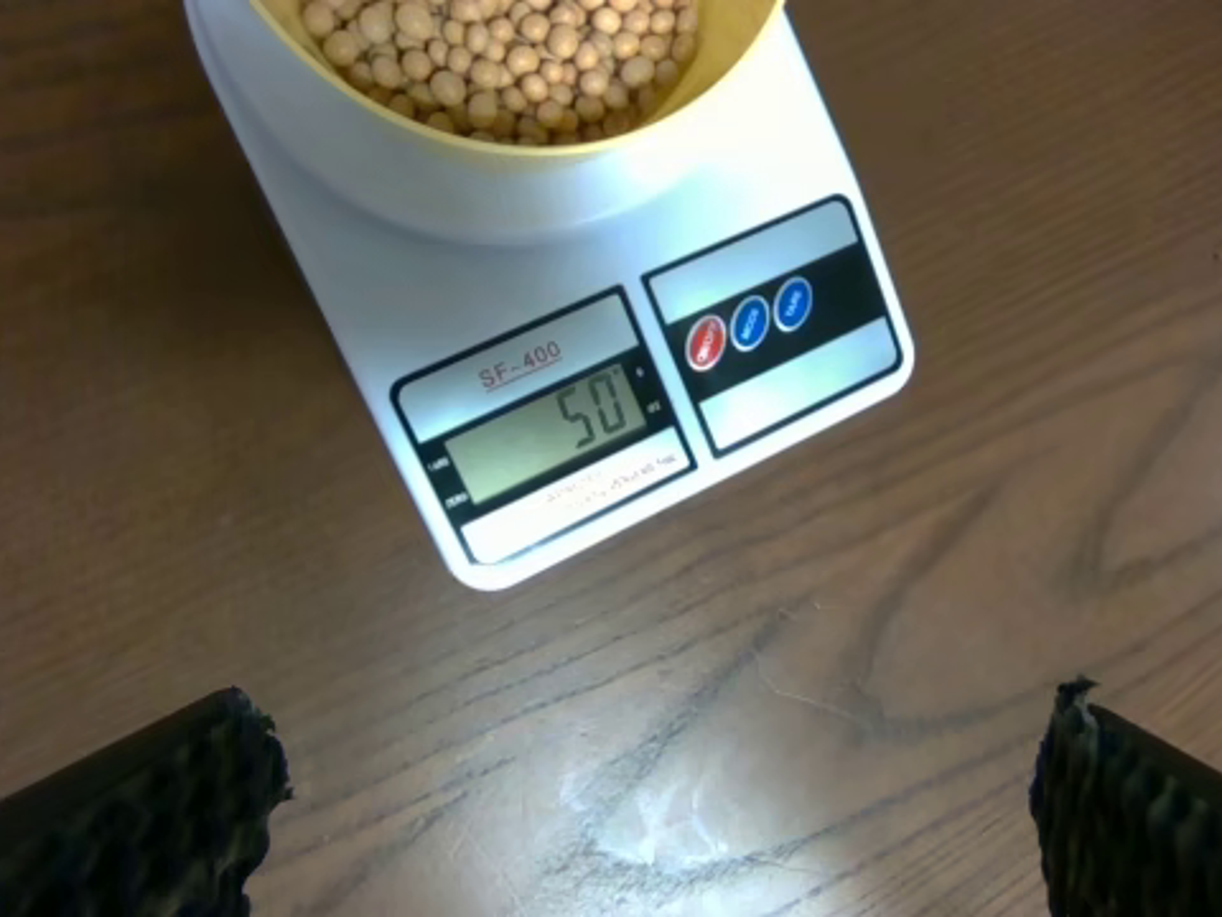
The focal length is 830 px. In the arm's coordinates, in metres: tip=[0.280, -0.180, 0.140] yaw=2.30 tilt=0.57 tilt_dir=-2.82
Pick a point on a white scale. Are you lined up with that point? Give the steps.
White scale: at (591, 368)
Going straight down, the gripper lands at: (532, 606)
Gap right in the image ≈ 0.013 m
Gap up in the image ≈ 0.067 m
Image right, in the arm's axes = (cos(yaw), sin(yaw)) = (cos(2.30), sin(2.30)) = (-0.666, 0.746)
Image up, in the arm's axes = (-sin(yaw), cos(yaw)) = (-0.746, -0.666)
Move = gap right × image right + gap up × image up = 0.013 × (-0.666, 0.746) + 0.067 × (-0.746, -0.666) = (-0.059, -0.035) m
Target = tip + move = (0.280, -0.180) + (-0.059, -0.035) = (0.221, -0.215) m
Length of the move = √((-0.059)² + (-0.035)²) = 0.069 m
Lined up (within 0.02 m)? 0.069 ≥ 0.02, so no
